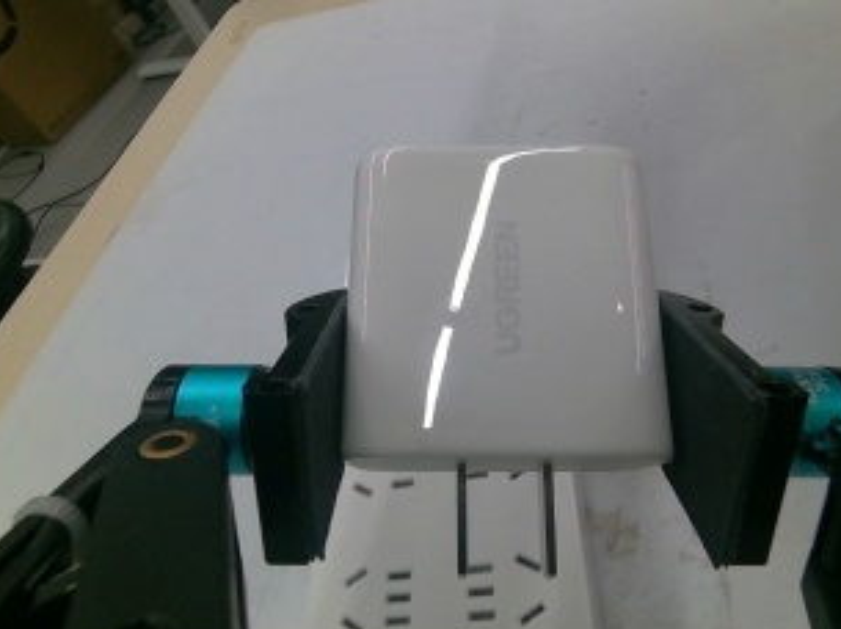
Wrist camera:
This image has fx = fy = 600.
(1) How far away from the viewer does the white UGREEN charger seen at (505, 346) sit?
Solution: 9.4 cm.
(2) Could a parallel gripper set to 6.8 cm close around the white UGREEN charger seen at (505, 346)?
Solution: yes
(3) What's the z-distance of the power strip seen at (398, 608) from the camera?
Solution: 17.5 cm or so.
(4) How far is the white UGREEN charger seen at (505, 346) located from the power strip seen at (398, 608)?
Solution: I get 11.6 cm.
